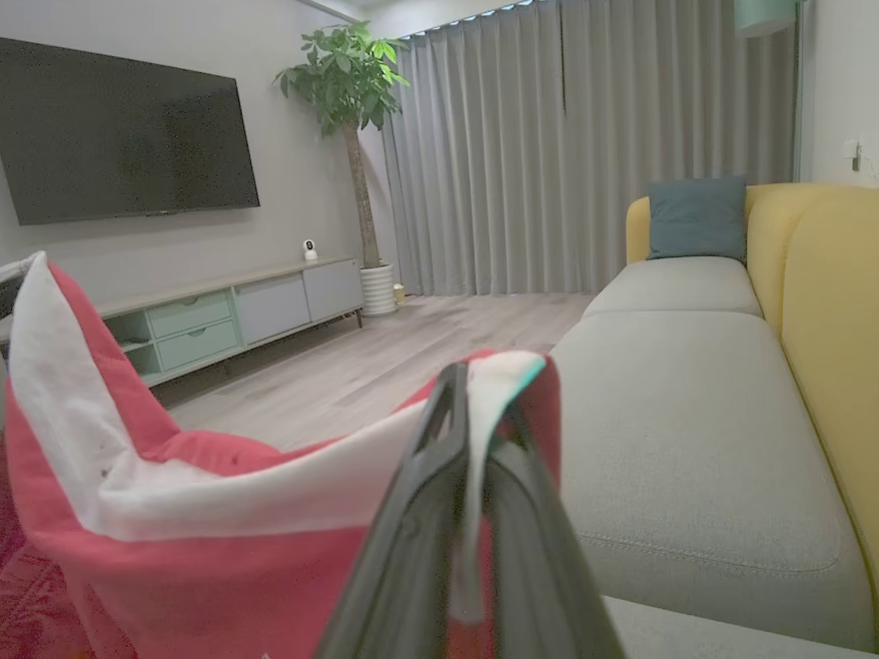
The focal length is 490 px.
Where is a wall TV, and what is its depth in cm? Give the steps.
Position in the image: (118, 139)
Endpoints: (110, 55), (122, 217)
Size in the image = √((122 - 110)² + (217 - 55)²) = 162 px
Physical size ≈ 73.0 cm
Distance from the camera = focal length · physical size / size in the image = 490 · 73.0 / 162 = 220.8 cm
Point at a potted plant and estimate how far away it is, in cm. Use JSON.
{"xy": [347, 88], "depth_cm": 325.9}
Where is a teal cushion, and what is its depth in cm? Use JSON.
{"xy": [697, 218], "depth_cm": 248.5}
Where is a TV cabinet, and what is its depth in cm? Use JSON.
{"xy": [247, 312], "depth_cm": 257.6}
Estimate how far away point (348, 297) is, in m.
3.308
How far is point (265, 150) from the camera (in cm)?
306.6
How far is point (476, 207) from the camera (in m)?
3.989
